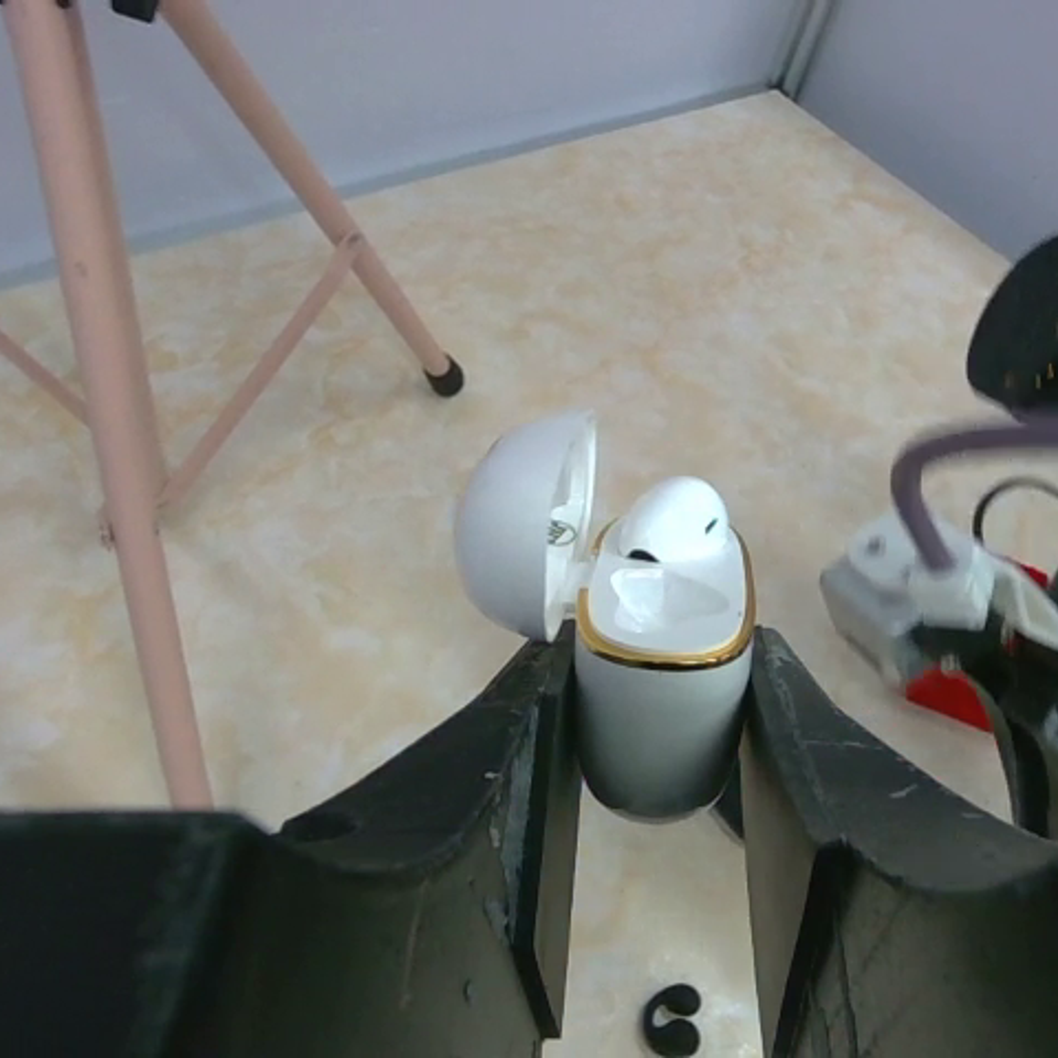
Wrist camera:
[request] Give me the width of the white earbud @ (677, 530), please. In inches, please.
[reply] 0.5 in
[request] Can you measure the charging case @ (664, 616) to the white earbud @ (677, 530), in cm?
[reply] 1.2 cm
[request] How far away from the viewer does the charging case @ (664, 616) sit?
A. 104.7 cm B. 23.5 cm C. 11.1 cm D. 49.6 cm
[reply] C.
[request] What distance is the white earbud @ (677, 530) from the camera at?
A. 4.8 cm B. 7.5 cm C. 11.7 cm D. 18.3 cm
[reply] C.
